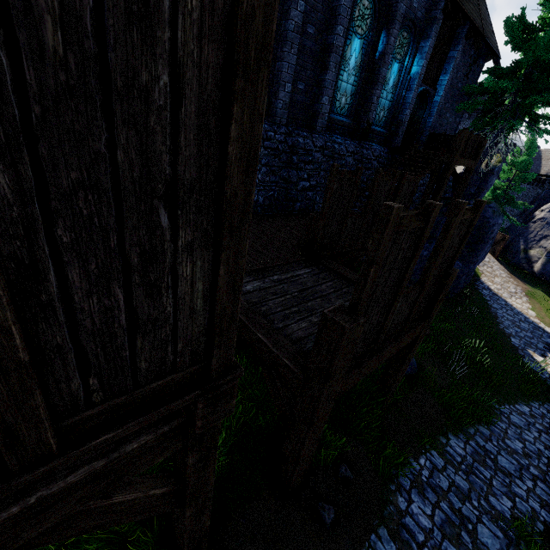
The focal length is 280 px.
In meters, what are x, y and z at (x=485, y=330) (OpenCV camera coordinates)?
(11.24, 2.95, 14.66)

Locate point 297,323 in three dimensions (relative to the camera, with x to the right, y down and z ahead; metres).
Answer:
(0.38, 0.80, 4.54)

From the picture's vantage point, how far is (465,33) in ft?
44.0

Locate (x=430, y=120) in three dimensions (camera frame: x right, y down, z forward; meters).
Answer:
(8.57, -8.48, 15.12)

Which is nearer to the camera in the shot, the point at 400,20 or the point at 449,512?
the point at 449,512

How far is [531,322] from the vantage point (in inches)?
668

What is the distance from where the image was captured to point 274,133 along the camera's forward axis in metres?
9.12

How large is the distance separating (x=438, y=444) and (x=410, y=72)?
15.0 m

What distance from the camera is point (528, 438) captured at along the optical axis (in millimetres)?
8469

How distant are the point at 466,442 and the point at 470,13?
18368 mm

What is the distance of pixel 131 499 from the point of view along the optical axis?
206 cm

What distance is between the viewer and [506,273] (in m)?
22.5

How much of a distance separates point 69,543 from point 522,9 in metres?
25.0

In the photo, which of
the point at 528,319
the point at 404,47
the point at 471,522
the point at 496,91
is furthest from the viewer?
the point at 528,319

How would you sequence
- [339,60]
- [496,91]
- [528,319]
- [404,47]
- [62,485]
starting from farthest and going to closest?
[528,319] > [496,91] > [404,47] > [339,60] > [62,485]

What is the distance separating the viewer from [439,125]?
1673cm

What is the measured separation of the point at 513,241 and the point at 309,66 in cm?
3096

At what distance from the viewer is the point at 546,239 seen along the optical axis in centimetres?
2550

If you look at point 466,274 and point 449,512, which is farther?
point 466,274

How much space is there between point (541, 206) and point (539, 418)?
93.1 ft

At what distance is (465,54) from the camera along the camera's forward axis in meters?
15.0

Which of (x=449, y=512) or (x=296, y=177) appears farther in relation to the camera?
(x=296, y=177)

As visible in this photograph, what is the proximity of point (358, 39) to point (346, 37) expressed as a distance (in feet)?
3.10
